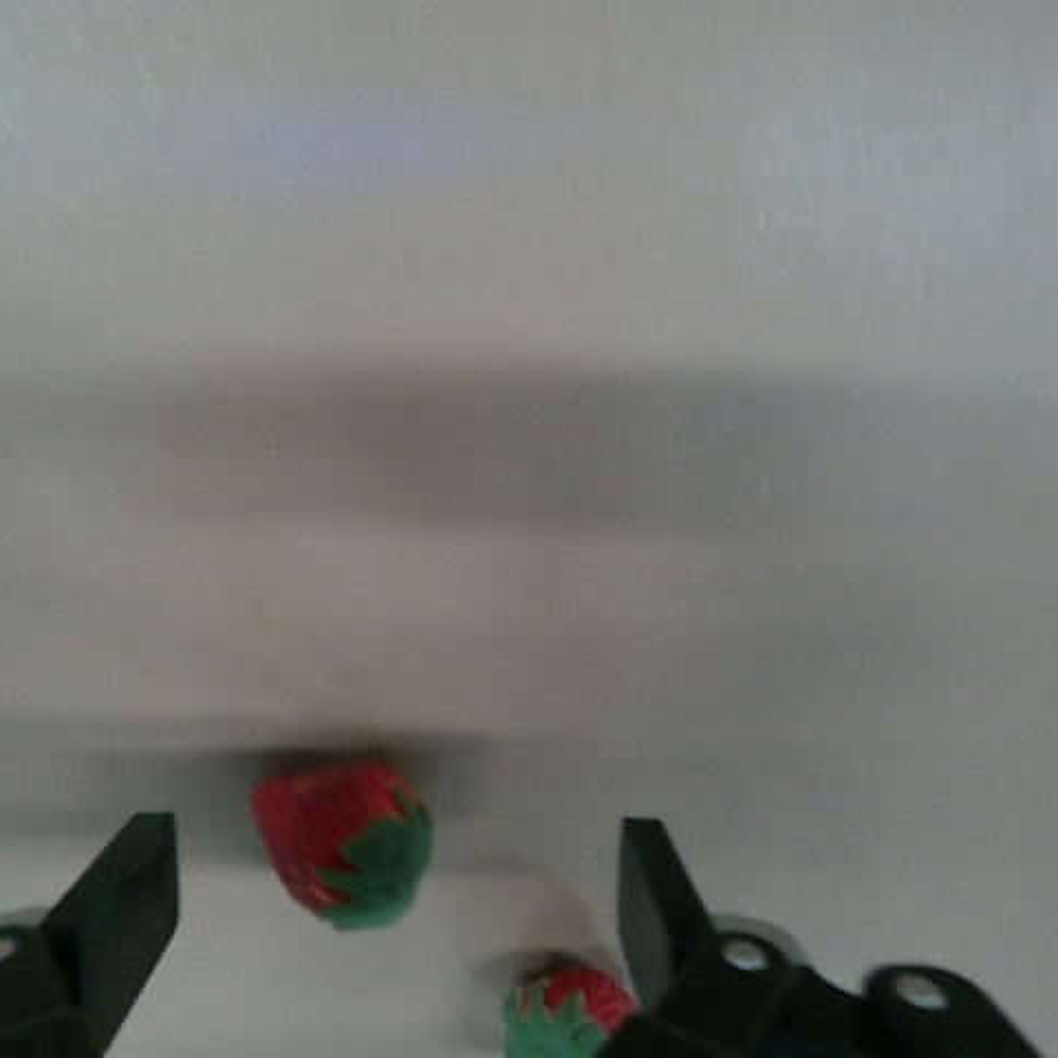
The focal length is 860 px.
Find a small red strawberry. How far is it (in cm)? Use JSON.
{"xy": [347, 827], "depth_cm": 16.8}
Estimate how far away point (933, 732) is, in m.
0.20
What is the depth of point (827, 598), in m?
0.19
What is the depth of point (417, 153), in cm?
14.9
